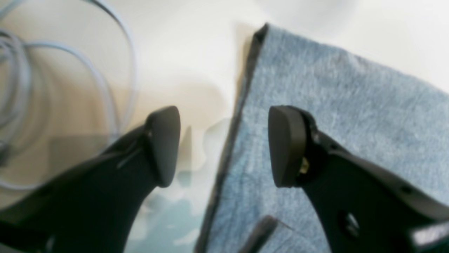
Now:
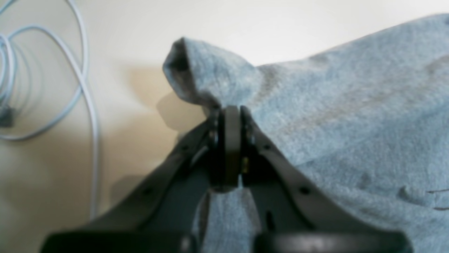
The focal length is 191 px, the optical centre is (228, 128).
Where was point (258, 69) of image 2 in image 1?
hidden
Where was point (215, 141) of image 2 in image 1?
on the gripper
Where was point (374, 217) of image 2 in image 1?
out of view
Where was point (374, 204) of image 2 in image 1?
out of view
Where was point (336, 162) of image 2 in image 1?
out of view
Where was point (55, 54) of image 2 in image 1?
[90, 96]
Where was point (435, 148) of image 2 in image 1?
out of view
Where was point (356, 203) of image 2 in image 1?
out of view
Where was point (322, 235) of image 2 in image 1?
on the gripper
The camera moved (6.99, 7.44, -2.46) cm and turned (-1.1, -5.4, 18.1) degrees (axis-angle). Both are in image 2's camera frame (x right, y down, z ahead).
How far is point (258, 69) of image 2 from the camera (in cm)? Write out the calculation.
In image 1: hidden, so can't triangulate
Depth ≈ 16.9 cm
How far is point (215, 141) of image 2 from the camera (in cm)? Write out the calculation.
In image 1: it moves with the camera, so can't triangulate
Depth ≈ 9.6 cm
